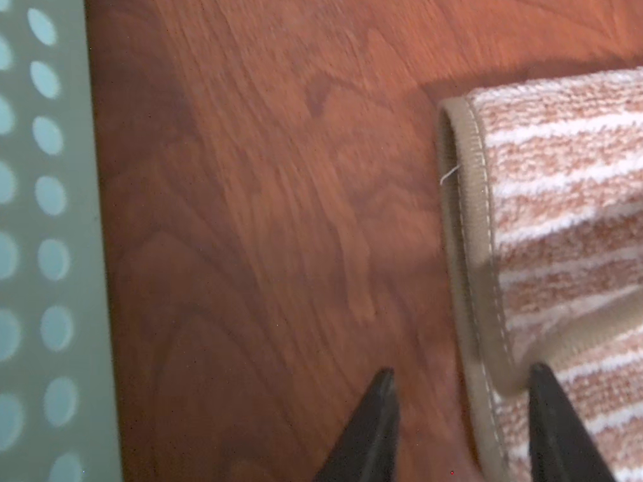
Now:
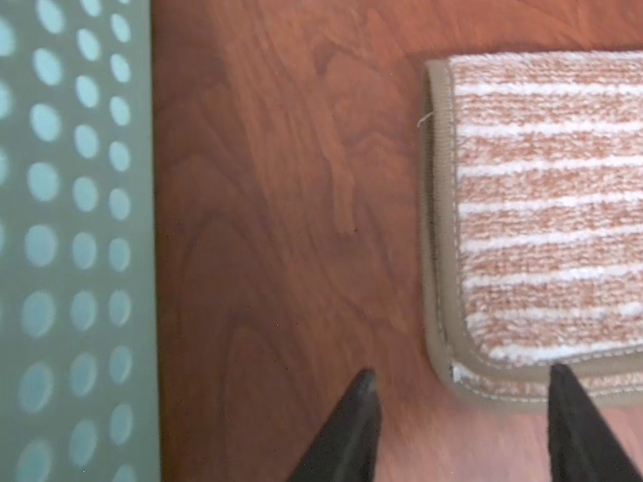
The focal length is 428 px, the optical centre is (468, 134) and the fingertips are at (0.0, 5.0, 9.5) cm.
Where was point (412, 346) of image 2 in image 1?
[460, 457]
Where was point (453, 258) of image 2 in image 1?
[498, 339]
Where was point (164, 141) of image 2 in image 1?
[118, 220]
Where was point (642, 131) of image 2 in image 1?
out of view
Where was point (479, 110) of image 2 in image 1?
[518, 162]
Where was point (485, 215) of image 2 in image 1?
[531, 283]
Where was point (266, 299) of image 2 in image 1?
[269, 416]
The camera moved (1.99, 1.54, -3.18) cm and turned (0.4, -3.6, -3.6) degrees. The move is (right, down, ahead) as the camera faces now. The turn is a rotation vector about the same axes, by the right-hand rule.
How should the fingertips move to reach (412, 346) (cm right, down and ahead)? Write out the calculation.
Same point in image 1: (460, 457)
Lens distortion: small
Without the rotation = (460, 457) rotated by (-0.4, 3.6, 3.6) degrees = (466, 461)
Shift in y = 461 - 346 = 115 px
Pixels from centre = 461 - 134 = 327 px
Depth = (focal length * move down - pixels from centre * move ahead) / shift = (428 * 1.54 - 327 * (-3.18)) / 115 = (659.12 - (-1039.86)) / 115 = 1698.98 / 115 = 14.8 cm
Right of the camera ~ -1.9 cm
Down from the camera ~ 6.9 cm
Offset = (right, down, depth) - fingertips = (-1.9, 6.9, 14.8) - (0.0, 5.0, 9.5) = (-1.9, 1.9, 5.3) cm
Between the fingers? no
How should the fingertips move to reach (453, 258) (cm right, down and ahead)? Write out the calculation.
Same point in image 1: (498, 339)
Lens distortion: small
Without the rotation = (498, 339) rotated by (-0.4, 3.6, 3.6) degrees = (512, 346)
Shift in y = 346 - 258 = 88 px
Pixels from centre = 346 - 134 = 212 px
Depth = (focal length * move down - pixels from centre * move ahead) / shift = (428 * 1.54 - 212 * (-3.18)) / 88 = (659.12 - (-674.16)) / 88 = 1333.28 / 88 = 15.2 cm
Right of the camera ~ -0.5 cm
Down from the camera ~ 4.1 cm
Offset = (right, down, depth) - fingertips = (-0.5, 4.1, 15.2) - (0.0, 5.0, 9.5) = (-0.5, -0.9, 5.7) cm
Between the fingers? no
